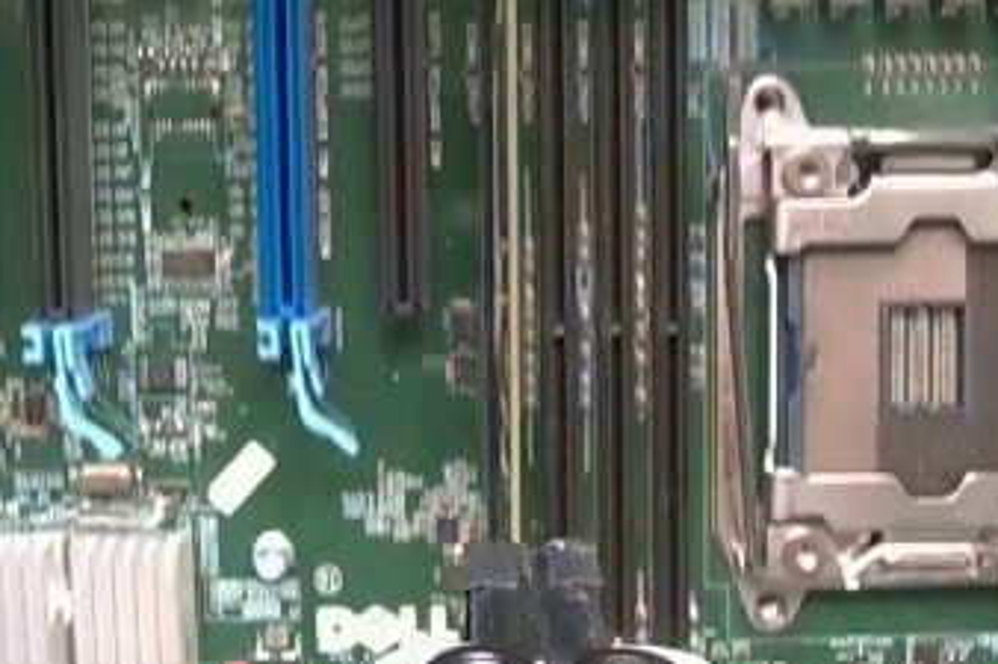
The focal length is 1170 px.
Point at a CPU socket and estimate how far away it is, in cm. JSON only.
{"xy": [919, 305], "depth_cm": 21.3}
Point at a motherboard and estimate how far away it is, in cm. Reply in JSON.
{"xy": [532, 54], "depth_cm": 21.2}
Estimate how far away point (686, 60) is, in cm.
21.2
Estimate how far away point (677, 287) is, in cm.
21.4
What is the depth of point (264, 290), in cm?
20.8
